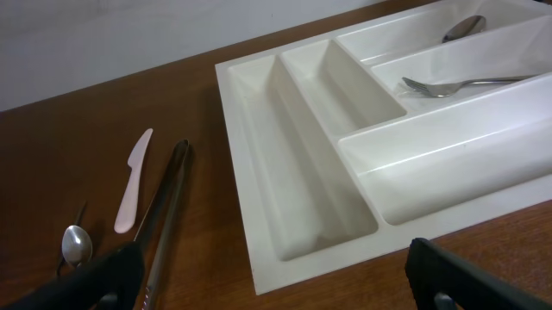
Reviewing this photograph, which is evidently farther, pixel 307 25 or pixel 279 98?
pixel 307 25

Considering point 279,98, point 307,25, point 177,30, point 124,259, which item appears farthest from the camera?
point 307,25

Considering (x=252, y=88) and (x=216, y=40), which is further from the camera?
(x=216, y=40)

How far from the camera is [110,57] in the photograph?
52.6 centimetres

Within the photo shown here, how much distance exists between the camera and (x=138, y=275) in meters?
0.09

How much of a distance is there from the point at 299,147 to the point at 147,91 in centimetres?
32.1

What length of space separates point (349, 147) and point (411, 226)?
9.7 cm

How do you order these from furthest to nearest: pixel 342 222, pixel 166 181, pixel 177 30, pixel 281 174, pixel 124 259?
1. pixel 177 30
2. pixel 166 181
3. pixel 281 174
4. pixel 342 222
5. pixel 124 259

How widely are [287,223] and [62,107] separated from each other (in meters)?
0.50

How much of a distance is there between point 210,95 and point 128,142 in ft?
0.46

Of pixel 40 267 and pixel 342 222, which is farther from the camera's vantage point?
pixel 40 267

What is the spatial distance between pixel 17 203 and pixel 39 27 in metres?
0.32

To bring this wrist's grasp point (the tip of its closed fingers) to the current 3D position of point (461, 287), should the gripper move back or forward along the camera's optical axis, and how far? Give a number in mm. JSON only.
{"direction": "back", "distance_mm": 27}

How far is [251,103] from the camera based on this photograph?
1.315ft

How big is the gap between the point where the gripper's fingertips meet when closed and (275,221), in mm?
166

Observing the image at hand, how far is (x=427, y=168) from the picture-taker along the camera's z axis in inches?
10.70

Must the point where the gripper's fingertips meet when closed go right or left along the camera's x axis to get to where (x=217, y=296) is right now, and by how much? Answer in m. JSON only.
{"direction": "left", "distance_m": 0.046}

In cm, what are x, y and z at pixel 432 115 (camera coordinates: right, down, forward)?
(14.5, -3.7, 26.0)

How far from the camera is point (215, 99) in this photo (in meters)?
0.43

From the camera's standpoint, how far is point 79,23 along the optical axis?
18.99 inches

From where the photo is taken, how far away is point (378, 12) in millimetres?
547

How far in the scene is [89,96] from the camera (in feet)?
1.71

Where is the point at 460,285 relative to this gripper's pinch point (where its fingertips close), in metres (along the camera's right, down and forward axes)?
(0.047, -0.001, -0.026)

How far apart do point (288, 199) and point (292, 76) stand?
0.16 meters

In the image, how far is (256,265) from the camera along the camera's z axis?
17.9 cm

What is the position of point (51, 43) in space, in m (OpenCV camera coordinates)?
(-0.401, -0.199, 0.491)

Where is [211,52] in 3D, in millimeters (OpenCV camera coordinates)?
(-132, -209, 561)
